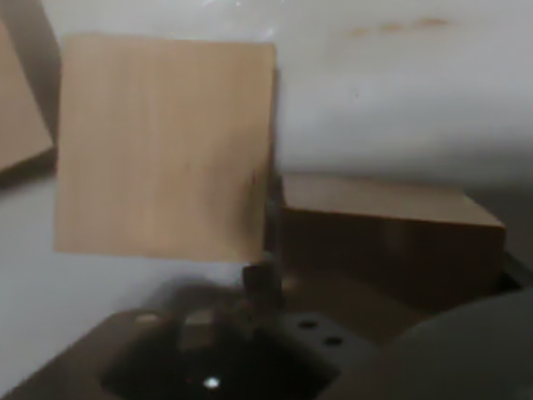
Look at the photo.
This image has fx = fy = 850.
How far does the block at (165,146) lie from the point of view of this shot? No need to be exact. It's 19 cm away.
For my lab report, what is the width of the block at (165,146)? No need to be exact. Something like 5 cm.
